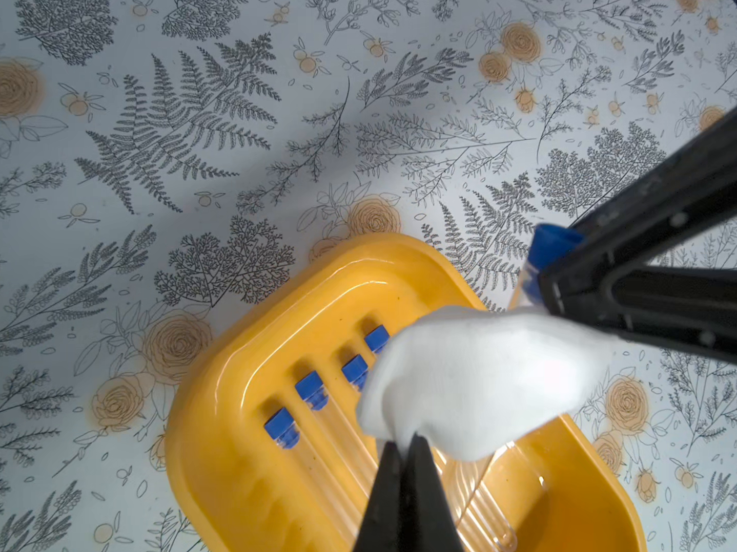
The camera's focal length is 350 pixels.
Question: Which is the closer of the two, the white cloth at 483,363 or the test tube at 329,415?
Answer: The white cloth.

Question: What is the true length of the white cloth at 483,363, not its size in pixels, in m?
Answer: 0.06 metres.

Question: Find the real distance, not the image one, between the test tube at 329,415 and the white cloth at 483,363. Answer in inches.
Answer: 6 inches.

